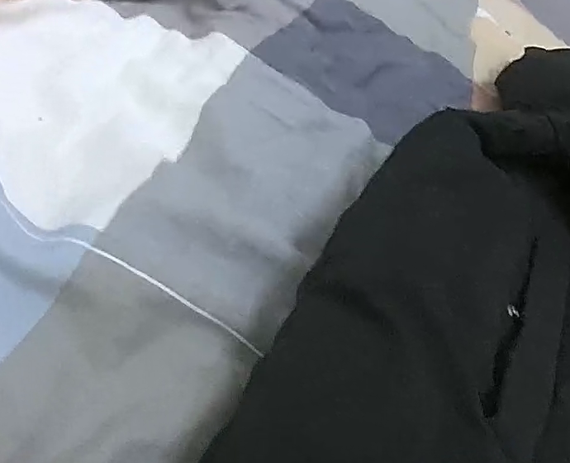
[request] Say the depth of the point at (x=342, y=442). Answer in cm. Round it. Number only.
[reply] 13
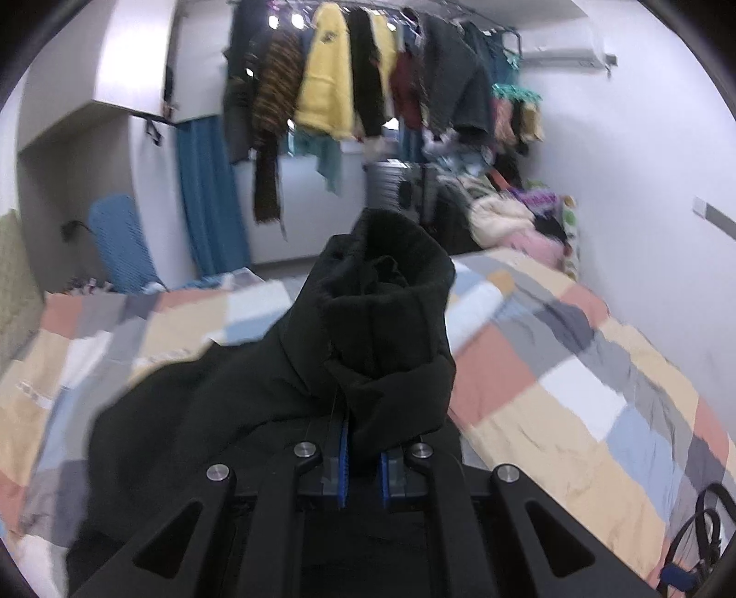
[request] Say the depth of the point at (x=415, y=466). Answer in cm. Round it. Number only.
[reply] 8
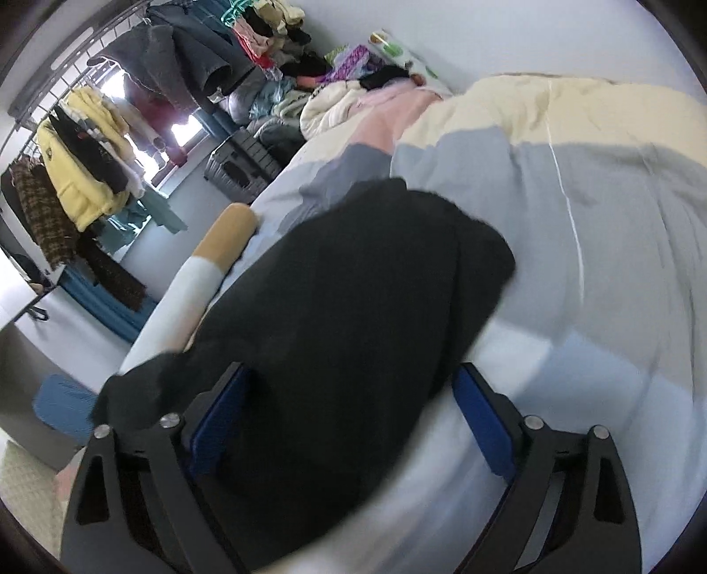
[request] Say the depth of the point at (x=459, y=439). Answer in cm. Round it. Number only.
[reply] 10
